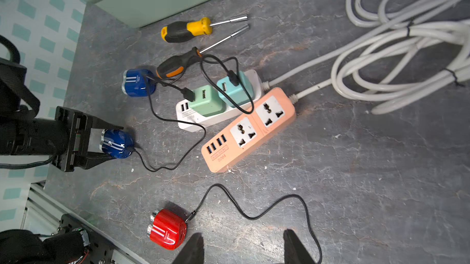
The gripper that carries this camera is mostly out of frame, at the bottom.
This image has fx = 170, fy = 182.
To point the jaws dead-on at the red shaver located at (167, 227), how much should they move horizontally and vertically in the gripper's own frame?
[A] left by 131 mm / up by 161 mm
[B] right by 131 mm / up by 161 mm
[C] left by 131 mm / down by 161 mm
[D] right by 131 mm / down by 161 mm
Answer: C
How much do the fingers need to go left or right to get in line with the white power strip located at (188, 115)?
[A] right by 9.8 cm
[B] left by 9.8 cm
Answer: B
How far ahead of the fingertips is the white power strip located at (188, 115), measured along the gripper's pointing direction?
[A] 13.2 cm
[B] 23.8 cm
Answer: B
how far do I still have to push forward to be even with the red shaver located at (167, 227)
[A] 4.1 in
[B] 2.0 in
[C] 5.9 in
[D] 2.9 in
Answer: C
